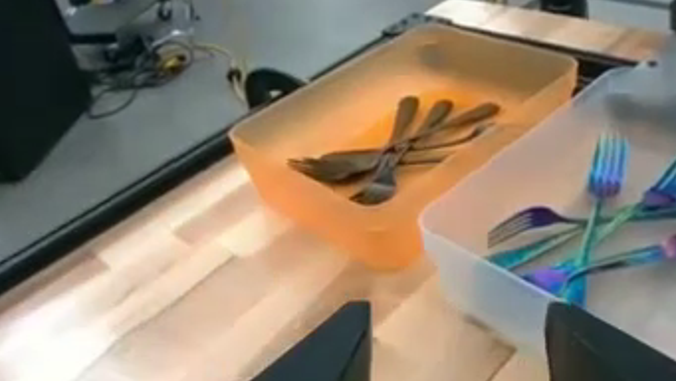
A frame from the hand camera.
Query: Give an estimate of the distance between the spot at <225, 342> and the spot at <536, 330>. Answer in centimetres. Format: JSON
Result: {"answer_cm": 21.0}
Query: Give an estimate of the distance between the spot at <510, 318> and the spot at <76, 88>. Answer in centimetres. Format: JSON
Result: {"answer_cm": 279.6}
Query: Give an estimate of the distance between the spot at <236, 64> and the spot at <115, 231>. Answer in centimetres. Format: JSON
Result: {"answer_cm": 252.7}
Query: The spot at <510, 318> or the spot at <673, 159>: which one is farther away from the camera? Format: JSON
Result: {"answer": "spot at <673, 159>"}
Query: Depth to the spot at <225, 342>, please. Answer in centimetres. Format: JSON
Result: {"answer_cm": 44.5}
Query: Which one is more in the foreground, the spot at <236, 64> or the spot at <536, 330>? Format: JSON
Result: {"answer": "spot at <536, 330>"}
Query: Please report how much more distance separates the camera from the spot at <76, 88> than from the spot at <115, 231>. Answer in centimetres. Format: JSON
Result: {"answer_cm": 227.8}
